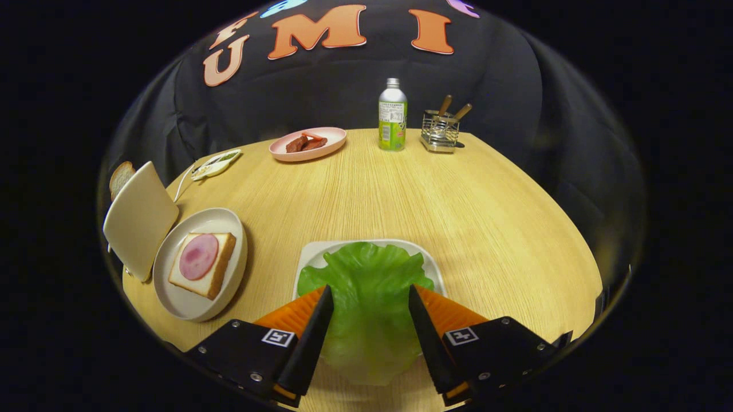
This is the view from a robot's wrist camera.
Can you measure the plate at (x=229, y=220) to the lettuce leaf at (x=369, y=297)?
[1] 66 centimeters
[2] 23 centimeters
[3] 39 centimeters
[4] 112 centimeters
[2]
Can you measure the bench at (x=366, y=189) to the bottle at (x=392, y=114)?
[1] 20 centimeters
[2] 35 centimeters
[1]
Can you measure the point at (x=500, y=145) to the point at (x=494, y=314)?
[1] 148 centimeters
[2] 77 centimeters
[2]
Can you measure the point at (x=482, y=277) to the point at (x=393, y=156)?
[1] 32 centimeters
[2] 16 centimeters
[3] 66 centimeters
[1]
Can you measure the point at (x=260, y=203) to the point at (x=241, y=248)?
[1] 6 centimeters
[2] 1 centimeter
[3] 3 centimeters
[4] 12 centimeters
[4]
